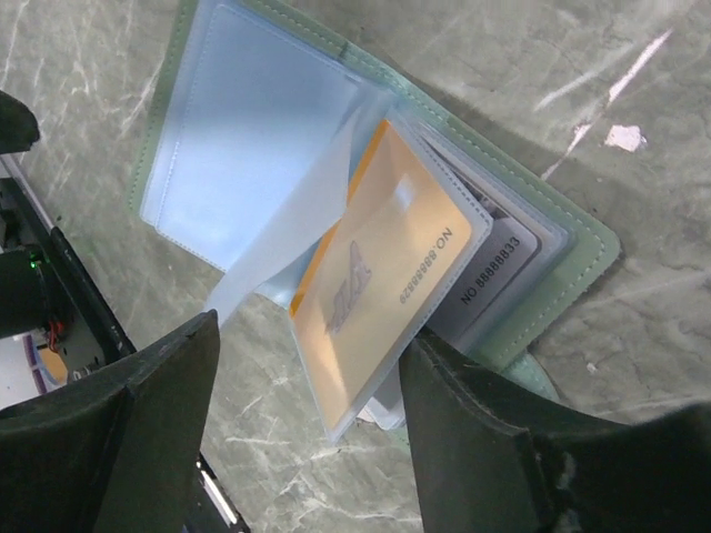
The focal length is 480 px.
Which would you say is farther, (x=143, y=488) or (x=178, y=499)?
(x=178, y=499)

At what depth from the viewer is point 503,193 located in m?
0.137

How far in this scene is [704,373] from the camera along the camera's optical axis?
11.9 centimetres

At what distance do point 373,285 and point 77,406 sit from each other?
8.5 centimetres

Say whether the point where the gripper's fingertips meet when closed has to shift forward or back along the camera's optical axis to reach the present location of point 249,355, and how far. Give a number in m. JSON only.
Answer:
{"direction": "forward", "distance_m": 0.080}

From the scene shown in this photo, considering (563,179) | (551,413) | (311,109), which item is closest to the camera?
(551,413)

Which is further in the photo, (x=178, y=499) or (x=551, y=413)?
(x=178, y=499)

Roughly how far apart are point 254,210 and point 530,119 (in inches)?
3.89

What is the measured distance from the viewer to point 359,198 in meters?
0.151

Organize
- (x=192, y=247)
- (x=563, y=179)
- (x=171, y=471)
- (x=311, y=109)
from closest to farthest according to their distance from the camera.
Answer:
(x=171, y=471), (x=563, y=179), (x=311, y=109), (x=192, y=247)

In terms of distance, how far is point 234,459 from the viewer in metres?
0.254

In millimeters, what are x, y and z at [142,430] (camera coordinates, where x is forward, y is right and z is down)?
(85, -39, 30)

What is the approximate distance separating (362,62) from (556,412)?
0.124 m

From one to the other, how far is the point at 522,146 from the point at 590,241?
0.102ft

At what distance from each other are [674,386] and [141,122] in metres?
0.252

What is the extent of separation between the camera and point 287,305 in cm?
18.9

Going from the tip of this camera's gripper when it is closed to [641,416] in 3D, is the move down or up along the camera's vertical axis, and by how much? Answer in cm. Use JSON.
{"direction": "down", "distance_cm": 2.1}

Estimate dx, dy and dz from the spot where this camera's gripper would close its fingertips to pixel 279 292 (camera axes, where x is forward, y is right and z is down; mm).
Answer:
(38, -14, -8)

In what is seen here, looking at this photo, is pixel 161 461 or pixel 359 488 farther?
pixel 359 488

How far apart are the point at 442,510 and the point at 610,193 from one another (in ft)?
0.281

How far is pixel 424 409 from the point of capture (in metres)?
0.105

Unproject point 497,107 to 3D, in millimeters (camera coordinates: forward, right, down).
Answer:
(136, 39, -44)

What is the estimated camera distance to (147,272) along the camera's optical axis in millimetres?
274

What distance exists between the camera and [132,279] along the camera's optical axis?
0.940ft

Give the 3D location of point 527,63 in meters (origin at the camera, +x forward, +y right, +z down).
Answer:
(0.129, 0.045, -0.053)

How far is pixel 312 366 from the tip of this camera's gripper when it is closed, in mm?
24

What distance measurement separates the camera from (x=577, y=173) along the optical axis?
0.418 feet
